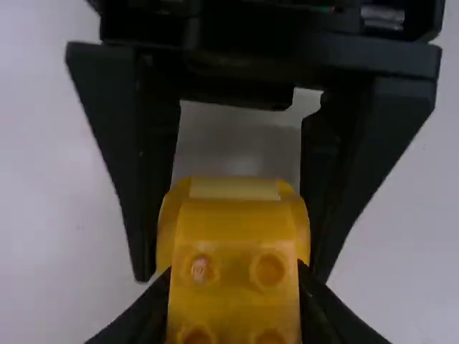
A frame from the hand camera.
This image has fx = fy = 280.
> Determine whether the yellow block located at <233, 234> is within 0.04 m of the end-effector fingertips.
yes
